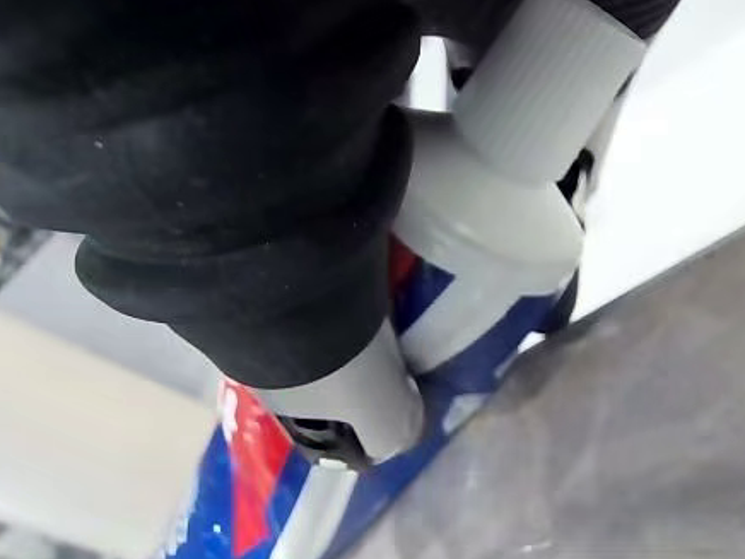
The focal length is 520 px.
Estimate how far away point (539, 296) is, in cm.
9.9
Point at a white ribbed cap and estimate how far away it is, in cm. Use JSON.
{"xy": [545, 82], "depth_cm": 8.4}
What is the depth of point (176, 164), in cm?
5.2
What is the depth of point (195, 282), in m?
0.064
